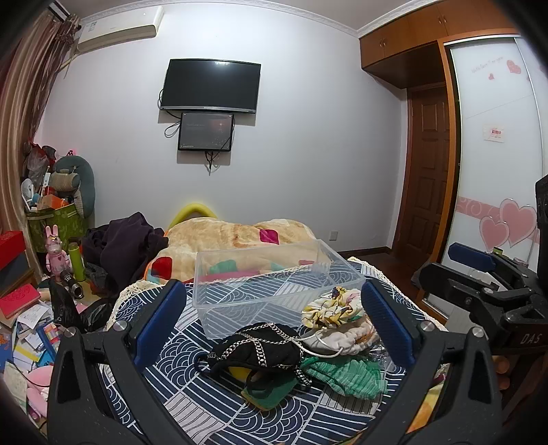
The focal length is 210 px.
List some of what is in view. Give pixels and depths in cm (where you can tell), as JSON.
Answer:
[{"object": "cream drawstring pouch", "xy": [346, 337], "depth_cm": 20.5}, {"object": "green bin", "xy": [54, 219]}, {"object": "clear plastic box", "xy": [270, 291]}, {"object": "blue patterned bedspread", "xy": [191, 403]}, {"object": "pink rabbit toy", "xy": [56, 253]}, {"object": "beige blanket", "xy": [239, 236], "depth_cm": 86.7}]

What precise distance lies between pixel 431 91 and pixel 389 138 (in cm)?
81.9

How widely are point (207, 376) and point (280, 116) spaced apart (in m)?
1.734

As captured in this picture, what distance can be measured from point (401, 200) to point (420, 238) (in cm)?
52.7

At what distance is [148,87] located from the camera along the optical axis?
46.13 inches

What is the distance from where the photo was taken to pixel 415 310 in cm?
30.2

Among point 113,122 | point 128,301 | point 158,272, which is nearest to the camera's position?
point 128,301

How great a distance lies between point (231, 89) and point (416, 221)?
220.4 cm

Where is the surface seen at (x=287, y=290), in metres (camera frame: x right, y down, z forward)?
(0.025, 0.133, 0.391)

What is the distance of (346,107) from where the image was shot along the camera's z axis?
1725 mm

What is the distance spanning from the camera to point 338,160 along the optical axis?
1846 millimetres

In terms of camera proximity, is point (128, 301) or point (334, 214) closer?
point (128, 301)

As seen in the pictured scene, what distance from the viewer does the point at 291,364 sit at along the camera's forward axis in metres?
0.180

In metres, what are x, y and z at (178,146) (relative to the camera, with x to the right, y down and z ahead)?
(-0.694, -0.543, 1.343)

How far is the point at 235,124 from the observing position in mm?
1487

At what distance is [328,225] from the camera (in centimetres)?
200.9

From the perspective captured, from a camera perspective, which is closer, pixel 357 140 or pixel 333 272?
pixel 333 272

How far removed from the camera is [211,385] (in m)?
0.192
